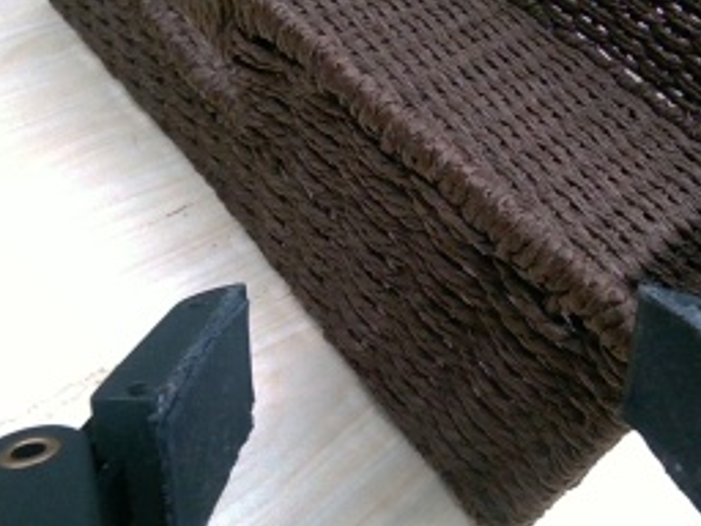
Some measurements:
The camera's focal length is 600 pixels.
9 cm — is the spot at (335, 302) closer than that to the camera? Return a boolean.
False
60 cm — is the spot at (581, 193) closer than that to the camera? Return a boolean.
True
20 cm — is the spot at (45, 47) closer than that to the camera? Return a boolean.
False
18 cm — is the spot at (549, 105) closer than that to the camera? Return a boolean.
False
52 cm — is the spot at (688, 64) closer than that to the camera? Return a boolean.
True
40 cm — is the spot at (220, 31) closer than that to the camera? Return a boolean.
True
